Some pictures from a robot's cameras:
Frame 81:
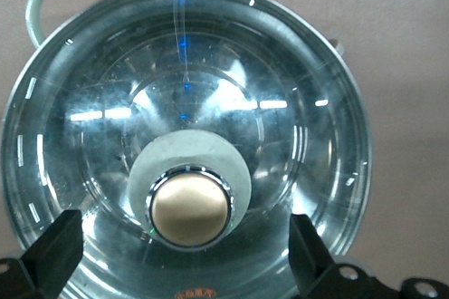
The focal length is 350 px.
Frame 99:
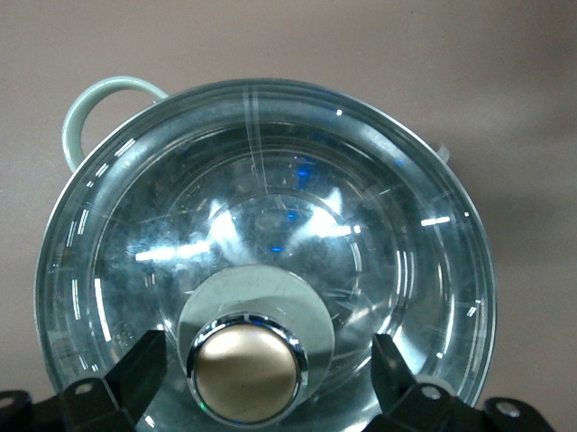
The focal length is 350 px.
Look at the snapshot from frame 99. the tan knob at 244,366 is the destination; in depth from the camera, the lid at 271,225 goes closer
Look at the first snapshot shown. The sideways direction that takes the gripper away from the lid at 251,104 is left.
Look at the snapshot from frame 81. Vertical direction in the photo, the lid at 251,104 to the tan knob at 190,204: down.
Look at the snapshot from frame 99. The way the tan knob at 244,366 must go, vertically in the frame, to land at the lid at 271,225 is up.
